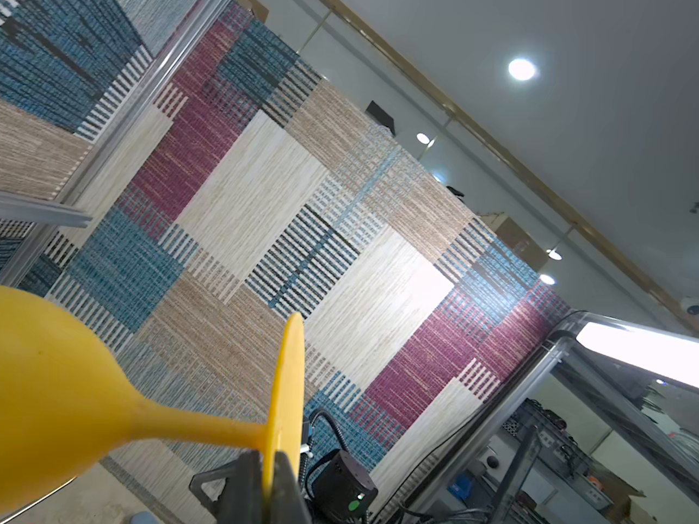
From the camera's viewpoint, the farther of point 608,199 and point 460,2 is point 608,199.
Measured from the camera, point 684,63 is 162.1 cm away.
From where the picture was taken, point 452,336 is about 89.0 cm away.
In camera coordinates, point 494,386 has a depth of 92.4 cm.
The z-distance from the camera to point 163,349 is 76.9 cm.
